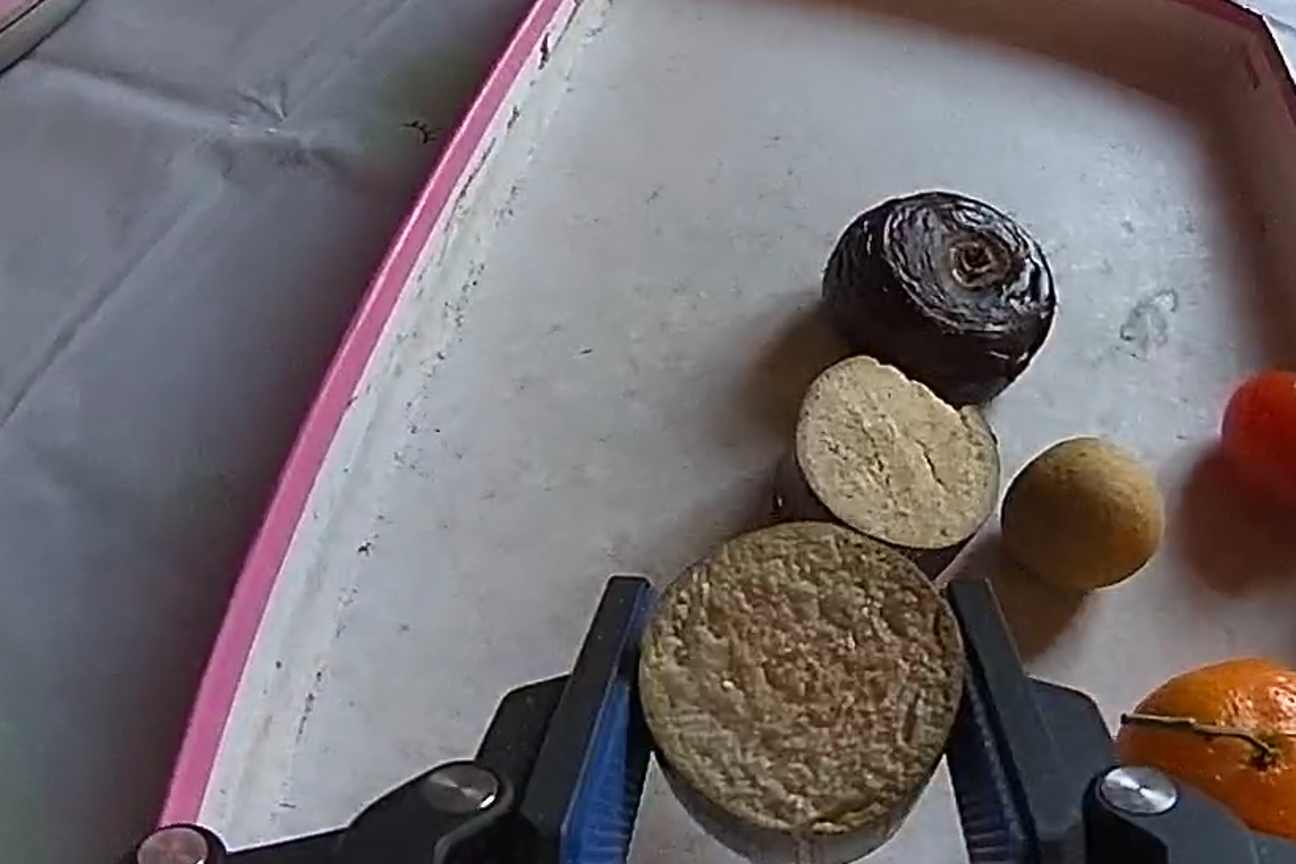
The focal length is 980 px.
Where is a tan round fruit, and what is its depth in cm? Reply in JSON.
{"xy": [1081, 515], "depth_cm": 14.7}
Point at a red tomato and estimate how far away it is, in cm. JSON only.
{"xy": [1292, 434], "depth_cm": 16.4}
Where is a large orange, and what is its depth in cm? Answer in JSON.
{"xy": [1254, 742], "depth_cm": 11.2}
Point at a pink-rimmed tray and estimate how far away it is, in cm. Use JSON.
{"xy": [439, 206], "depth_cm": 15.6}
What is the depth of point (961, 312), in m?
0.16
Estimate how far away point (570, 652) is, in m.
0.14
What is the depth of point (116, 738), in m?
0.12
